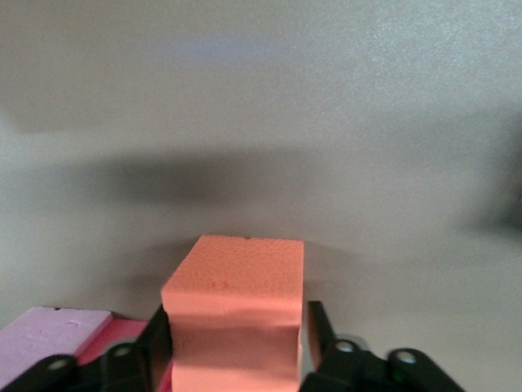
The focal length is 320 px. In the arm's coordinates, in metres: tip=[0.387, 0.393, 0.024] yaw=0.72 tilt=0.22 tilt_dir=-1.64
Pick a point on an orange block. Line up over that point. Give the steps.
Orange block: pixel (232, 297)
Going straight down, the gripper lands at: (242, 312)
Error right in the picture ≈ 0.004 m
Error up in the picture ≈ 0.030 m
Picture right, in the arm's axes = (cos(yaw), sin(yaw)) = (cos(0.72), sin(0.72)) = (0.752, 0.659)
Picture up, in the arm's axes = (-sin(yaw), cos(yaw)) = (-0.659, 0.752)
Move = error right × picture right + error up × picture up = 0.004 × (0.752, 0.659) + 0.030 × (-0.659, 0.752) = (-0.017, 0.025) m
Target = tip + move = (0.387, 0.393) + (-0.017, 0.025) = (0.370, 0.418) m
Length of the move = √((-0.017)² + 0.025²) = 0.030 m
Lined up before moving (within 0.02 m)? 0.030 ≥ 0.02, so no
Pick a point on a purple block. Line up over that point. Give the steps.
Purple block: pixel (44, 332)
Going straight down, the gripper lands at: (242, 312)
Error right in the picture ≈ -0.124 m
Error up in the picture ≈ -0.027 m
Picture right, in the arm's axes = (cos(yaw), sin(yaw)) = (cos(0.72), sin(0.72)) = (0.752, 0.659)
Picture up, in the arm's axes = (-sin(yaw), cos(yaw)) = (-0.659, 0.752)
Move = error right × picture right + error up × picture up = -0.124 × (0.752, 0.659) + (-0.027) × (-0.659, 0.752) = (-0.075, -0.102) m
Target = tip + move = (0.387, 0.393) + (-0.075, -0.102) = (0.312, 0.291) m
Length of the move = √((-0.075)² + (-0.102)²) = 0.127 m
Lined up before moving (within 0.02 m)? 0.127 ≥ 0.02, so no
